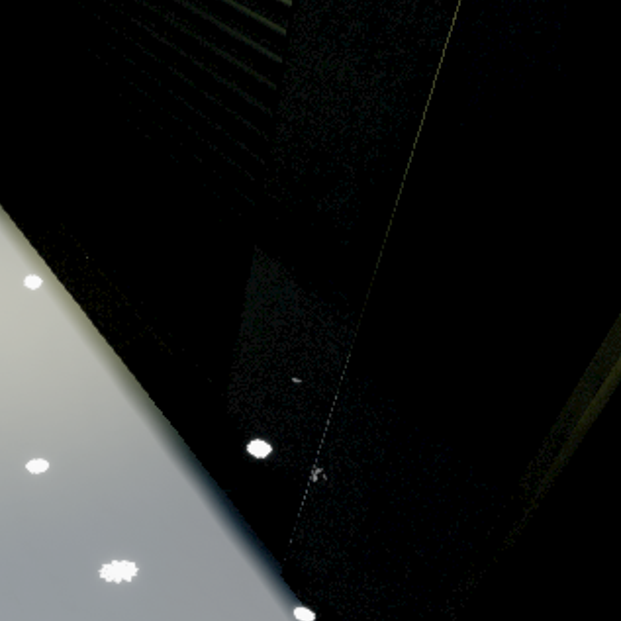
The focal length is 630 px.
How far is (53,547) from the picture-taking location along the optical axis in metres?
3.35

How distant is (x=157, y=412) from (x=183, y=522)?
0.96 metres

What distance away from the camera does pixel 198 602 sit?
322 cm

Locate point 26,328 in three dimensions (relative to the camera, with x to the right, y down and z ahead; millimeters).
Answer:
(-2096, 174, 4903)

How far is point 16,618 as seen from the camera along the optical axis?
117 inches

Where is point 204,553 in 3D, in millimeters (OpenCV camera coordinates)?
(-596, 1404, 3493)

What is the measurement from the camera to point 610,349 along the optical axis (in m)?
1.77

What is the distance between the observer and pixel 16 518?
3.47 metres

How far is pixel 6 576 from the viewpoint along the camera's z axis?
315 cm

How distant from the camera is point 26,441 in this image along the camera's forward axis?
3.95 m

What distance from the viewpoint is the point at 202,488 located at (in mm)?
3889

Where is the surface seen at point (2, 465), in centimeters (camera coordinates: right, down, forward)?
(-178, 93, 375)

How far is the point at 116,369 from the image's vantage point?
4708mm
